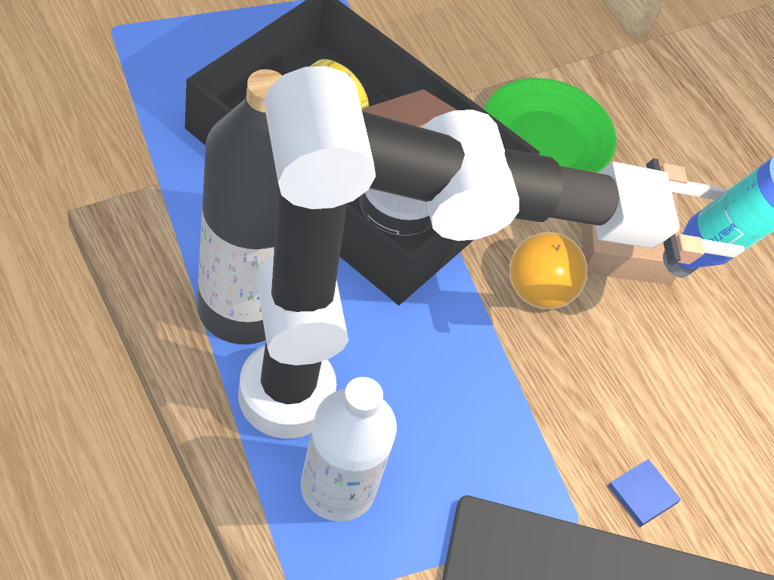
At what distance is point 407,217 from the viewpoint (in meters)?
1.290

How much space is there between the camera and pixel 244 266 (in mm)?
1116

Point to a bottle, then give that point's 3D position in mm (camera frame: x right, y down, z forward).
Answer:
[348, 451], at (-31, 128, 1037)

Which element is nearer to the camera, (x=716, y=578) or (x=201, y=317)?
(x=716, y=578)

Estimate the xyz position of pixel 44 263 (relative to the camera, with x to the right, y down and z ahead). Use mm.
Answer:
(-542, -43, 2066)

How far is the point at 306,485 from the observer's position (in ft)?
3.685

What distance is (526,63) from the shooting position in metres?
2.474

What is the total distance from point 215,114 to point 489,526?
0.487 m

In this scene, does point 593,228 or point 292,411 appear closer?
point 292,411

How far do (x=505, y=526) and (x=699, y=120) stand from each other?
22.66 inches

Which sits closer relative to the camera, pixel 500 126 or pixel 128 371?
pixel 500 126

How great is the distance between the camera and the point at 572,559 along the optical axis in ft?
3.733

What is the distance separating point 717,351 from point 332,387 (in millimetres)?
401

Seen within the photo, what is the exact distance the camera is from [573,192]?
989mm

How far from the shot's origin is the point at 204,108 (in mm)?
1304

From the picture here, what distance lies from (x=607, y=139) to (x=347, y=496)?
53.8cm

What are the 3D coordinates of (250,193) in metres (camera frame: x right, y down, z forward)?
(-0.108, -0.076, 1.033)

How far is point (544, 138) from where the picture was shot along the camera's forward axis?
4.655 ft
